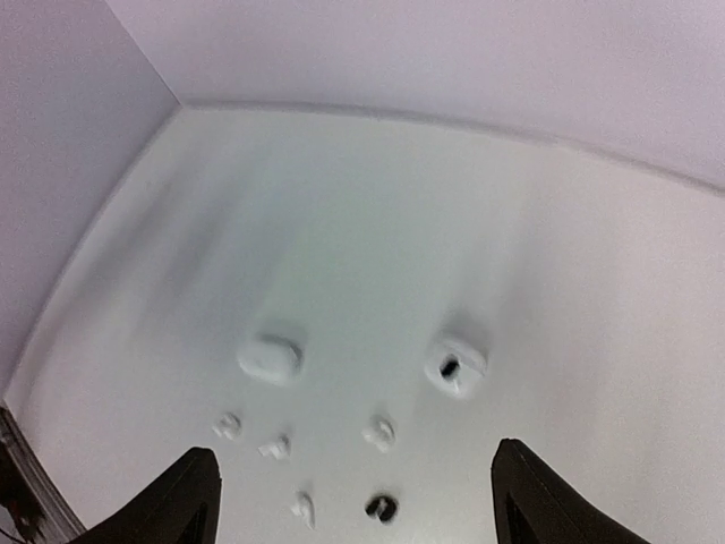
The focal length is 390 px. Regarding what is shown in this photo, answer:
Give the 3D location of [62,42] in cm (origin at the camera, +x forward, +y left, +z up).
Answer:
(46.9, 51.6, 40.7)

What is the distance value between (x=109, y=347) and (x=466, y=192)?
1.712 feet

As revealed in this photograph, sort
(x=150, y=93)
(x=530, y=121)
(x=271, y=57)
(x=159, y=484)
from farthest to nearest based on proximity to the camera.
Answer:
(x=150, y=93) > (x=271, y=57) > (x=530, y=121) > (x=159, y=484)

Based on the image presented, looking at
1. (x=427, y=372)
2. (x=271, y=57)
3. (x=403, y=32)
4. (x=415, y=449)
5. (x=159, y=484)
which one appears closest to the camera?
(x=159, y=484)

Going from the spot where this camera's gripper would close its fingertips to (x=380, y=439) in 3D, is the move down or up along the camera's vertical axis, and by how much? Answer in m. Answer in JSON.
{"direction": "down", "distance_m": 0.098}

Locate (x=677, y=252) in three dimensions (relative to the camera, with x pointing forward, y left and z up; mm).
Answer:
(322, -352, 22)

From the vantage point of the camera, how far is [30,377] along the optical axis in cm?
50.6

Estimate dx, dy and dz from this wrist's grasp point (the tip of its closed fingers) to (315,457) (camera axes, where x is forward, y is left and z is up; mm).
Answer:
(245, 36, -122)

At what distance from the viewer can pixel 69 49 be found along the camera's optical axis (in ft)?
1.594

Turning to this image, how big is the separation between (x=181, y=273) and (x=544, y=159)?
492 mm

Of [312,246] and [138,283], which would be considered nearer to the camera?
[312,246]

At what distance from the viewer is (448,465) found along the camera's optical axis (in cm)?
30.5

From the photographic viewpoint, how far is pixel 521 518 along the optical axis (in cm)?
8.1

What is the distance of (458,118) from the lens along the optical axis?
0.503m

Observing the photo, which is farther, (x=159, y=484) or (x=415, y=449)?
(x=415, y=449)

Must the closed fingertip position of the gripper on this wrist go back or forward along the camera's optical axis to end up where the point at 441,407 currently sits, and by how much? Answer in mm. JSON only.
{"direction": "forward", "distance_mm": 237}

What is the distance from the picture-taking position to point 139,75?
0.635 m

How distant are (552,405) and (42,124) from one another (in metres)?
0.836

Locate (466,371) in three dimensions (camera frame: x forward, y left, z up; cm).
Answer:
(31.9, -9.6, -8.5)

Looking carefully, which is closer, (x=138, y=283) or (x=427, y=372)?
(x=427, y=372)

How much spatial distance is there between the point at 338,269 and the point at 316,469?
8.37 inches

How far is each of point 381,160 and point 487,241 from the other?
0.181 meters

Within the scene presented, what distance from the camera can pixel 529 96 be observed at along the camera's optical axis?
0.417 meters

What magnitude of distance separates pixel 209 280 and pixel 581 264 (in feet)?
1.433

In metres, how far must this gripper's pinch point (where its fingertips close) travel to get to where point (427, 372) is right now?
0.266

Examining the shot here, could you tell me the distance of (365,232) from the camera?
1.451 ft

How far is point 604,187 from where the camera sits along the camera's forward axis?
1.255ft
